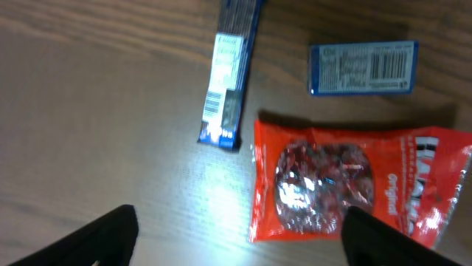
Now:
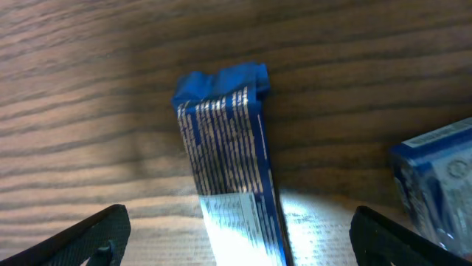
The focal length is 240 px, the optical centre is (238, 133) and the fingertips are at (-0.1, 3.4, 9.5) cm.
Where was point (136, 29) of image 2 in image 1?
out of view
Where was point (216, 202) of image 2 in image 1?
[224, 38]
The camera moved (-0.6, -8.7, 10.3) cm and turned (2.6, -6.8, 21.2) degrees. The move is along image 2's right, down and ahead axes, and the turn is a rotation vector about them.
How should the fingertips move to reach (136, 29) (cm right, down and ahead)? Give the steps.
Same point in image 1: out of view, so can't triangulate
Depth ≈ 10.3 cm
Right of the camera = (x - centre x) * depth / focal length = (136 - 238) * 10.3 / 240 = -4.4 cm
Down from the camera = (y - centre y) * depth / focal length = (29 - 133) * 10.3 / 240 = -4.5 cm
Offset = (right, down, depth) - fingertips = (-4.4, -4.5, 10.3) - (-0.1, 3.4, 9.5) = (-4.3, -7.9, 0.8) cm
If I closed now, would that point be between the fingertips? no
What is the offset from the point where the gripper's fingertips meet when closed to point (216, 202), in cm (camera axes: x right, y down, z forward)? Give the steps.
Same point in image 1: (224, 38)
Lens distortion: small
With the camera's turn undone = (224, 38) rotated by (-2.6, 6.8, -21.2) degrees = (221, 57)
Parallax in y = 57 - 202 = -145 px
Pixels from centre = 57 - 133 = -76 px
Depth = (focal length * move down - pixels from centre * move ahead) / parallax = (240 * (-8.7) - (-76) * 10.3) / (-145) = (-2088 - (-782.8)) / (-145) = -1305.2 / (-145) = 9.0 cm
Right of the camera = (x - centre x) * depth / focal length = (216 - 238) * 9.0 / 240 = -0.8 cm
Down from the camera = (y - centre y) * depth / focal length = (202 - 133) * 9.0 / 240 = 2.6 cm
Offset = (right, down, depth) - fingertips = (-0.8, 2.6, 9.0) - (-0.1, 3.4, 9.5) = (-0.7, -0.8, -0.5) cm
If I closed now, would that point be between the fingertips? yes
